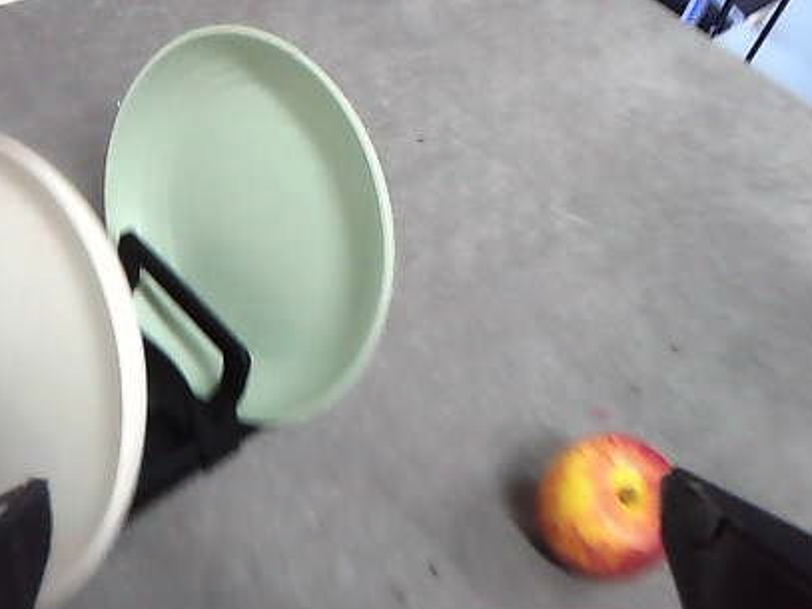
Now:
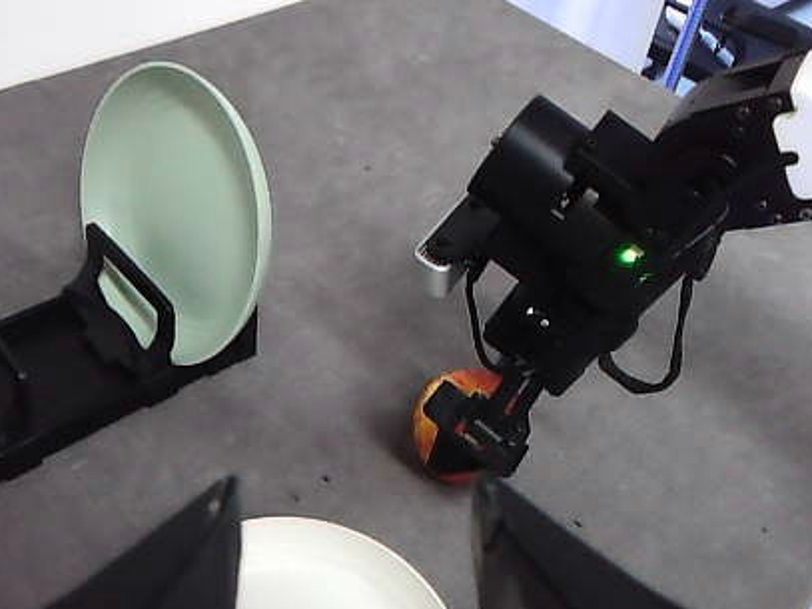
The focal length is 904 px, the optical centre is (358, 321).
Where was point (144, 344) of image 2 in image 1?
[200, 393]
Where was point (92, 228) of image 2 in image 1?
[130, 239]
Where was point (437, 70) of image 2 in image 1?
[484, 16]
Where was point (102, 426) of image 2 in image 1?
[149, 500]
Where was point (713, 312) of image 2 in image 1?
out of view
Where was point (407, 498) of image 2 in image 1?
[530, 590]
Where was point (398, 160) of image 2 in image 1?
[455, 132]
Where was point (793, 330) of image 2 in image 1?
out of view
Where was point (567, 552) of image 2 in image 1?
on the gripper
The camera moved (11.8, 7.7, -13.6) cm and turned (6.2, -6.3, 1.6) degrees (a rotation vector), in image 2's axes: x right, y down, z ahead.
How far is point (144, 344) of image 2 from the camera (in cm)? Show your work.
Same point in image 1: (200, 393)
Lens distortion: small
With the camera's turn undone = (200, 393) rotated by (-6.2, 6.3, -1.6) degrees = (303, 494)
Disparity in x = 303 − 144 = 159 px
Pixels from centre = 303 − 358 = -55 px
Depth = (focal length × move right − pixels from centre × move ahead) / disparity = (904 × 11.8 − (-55) × (-13.6)) / 159 = (10667.2 − 748) / 159 = 9919.2 / 159 = 62.4 cm
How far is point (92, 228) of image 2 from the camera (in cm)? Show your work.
Same point in image 1: (130, 239)
Lens distortion: small
With the camera's turn undone = (130, 239) rotated by (-6.2, 6.3, -1.6) degrees = (233, 343)
Disparity in x = 233 − 92 = 141 px
Pixels from centre = 233 − 358 = -125 px
Depth = (focal length × move right − pixels from centre × move ahead) / disparity = (904 × 11.8 − (-125) × (-13.6)) / 141 = (10667.2 − 1700) / 141 = 8967.2 / 141 = 63.6 cm
